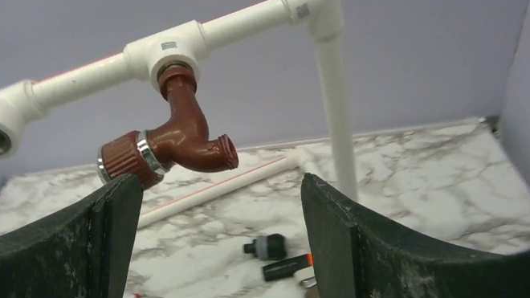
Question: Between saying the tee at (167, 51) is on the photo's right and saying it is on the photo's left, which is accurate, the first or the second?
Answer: the second

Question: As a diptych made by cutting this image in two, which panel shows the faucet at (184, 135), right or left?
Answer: left

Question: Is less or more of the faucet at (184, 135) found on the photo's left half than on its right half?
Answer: more

